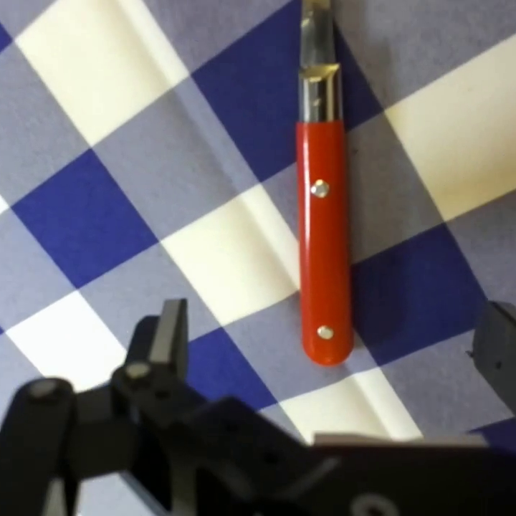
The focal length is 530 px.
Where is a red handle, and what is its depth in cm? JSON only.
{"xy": [324, 256], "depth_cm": 17.4}
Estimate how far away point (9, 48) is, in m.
0.17
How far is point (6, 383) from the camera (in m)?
0.25
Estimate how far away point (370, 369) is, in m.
0.20
